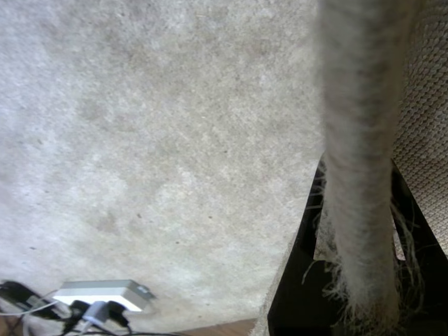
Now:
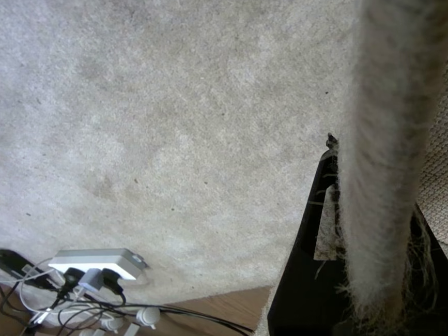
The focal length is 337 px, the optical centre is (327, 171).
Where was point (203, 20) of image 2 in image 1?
[203, 61]
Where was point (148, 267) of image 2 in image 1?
[154, 297]
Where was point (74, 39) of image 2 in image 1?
[73, 82]
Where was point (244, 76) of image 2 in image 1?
[246, 114]
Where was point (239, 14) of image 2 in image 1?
[239, 55]
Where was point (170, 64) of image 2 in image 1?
[171, 104]
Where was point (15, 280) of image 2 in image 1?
[21, 313]
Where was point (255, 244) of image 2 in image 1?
[262, 275]
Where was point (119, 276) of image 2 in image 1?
[124, 309]
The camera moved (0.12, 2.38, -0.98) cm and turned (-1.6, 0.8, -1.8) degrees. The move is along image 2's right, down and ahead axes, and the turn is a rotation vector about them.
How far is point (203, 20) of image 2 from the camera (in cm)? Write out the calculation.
Match in image 1: (203, 61)
Lens distortion: small
With the camera's turn undone = (203, 61) rotated by (1.6, -0.8, 1.8) degrees = (200, 46)
Shift in y = 46 − 20 = 26 px
Pixels from centre = 46 − 171 = -125 px
Depth = (focal length × move down − pixels from centre × move ahead) / shift = (337 × 2.38 − (-125) × (-0.98)) / 26 = (802.06 − 122.5) / 26 = 679.56 / 26 = 26.1 cm
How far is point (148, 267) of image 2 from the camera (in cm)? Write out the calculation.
Match in image 1: (154, 297)
Lens distortion: small
With the camera's turn undone = (154, 297) rotated by (1.6, -0.8, 1.8) degrees = (146, 282)
Shift in y = 282 − 267 = 15 px
Pixels from centre = 282 − 171 = 111 px
Depth = (focal length × move down − pixels from centre × move ahead) / shift = (337 × 2.38 − 111 × (-0.98)) / 15 = (802.06 − (-108.78)) / 15 = 910.84 / 15 = 60.7 cm
